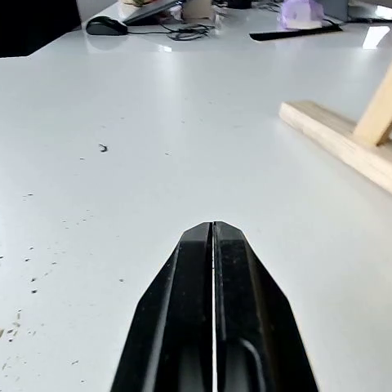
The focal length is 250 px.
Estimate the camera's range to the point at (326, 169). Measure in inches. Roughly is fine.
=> 9 inches.
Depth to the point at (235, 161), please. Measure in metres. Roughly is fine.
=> 0.23 metres.
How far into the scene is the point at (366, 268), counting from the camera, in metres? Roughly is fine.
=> 0.14 metres.
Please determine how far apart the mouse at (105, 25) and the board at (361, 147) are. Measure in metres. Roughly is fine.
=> 0.68 metres.
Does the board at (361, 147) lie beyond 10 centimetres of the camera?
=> Yes.
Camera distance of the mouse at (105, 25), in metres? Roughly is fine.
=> 0.65 metres.
